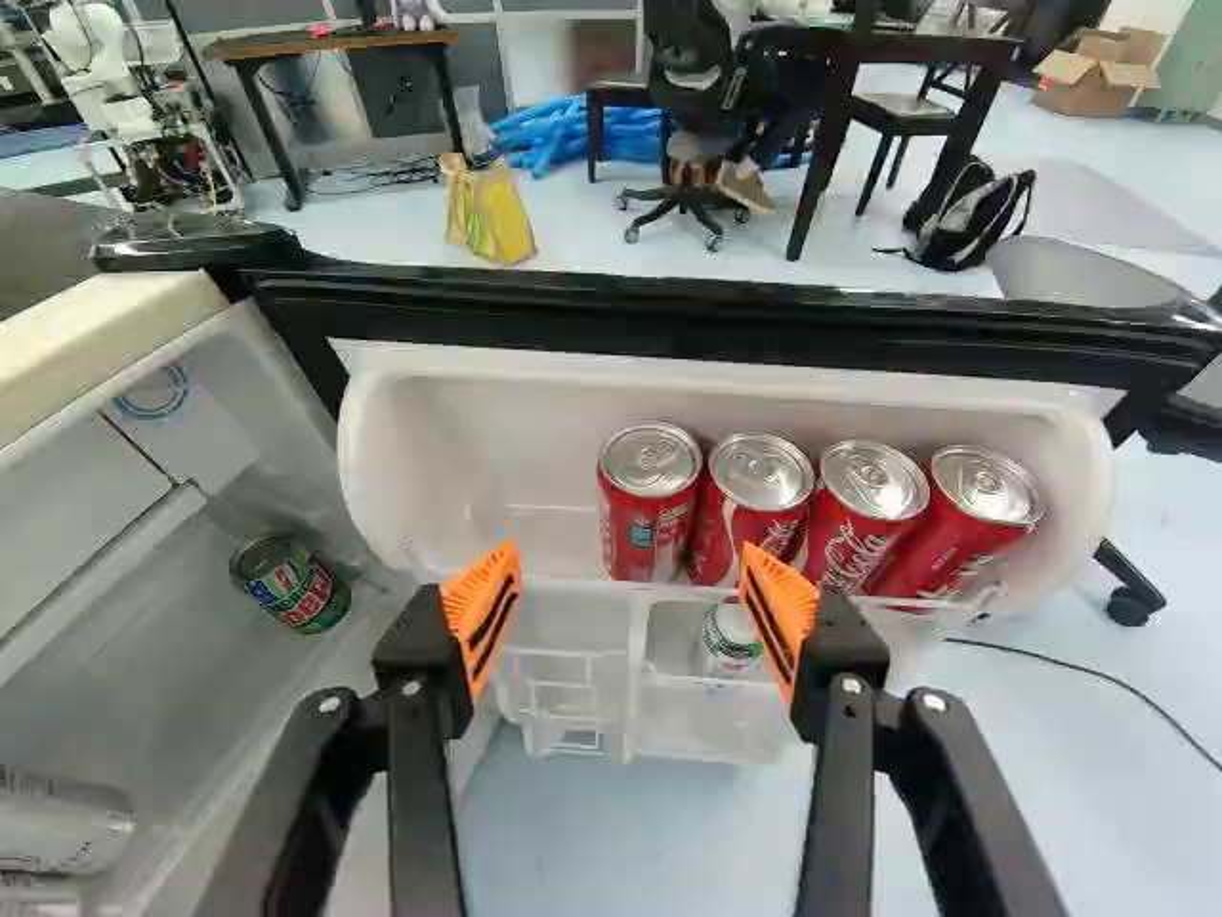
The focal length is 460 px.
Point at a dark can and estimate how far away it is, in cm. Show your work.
Location: (277, 572)
Opposite edges: (246, 545), (337, 622)
Apparent size = sqrt((337 - 246)**2 + (622 - 545)**2) = 119 px
Physical size ~ 11.9 cm
Distance from the camera = focal length * physical size / apparent size = 460 * 11.9 / 119 = 46.0 cm
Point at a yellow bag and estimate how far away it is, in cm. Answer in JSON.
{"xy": [485, 220], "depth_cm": 186.0}
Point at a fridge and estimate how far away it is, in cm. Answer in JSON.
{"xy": [405, 419], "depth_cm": 25.0}
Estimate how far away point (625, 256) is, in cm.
202.0
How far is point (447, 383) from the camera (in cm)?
24.8
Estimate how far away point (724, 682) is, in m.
0.410
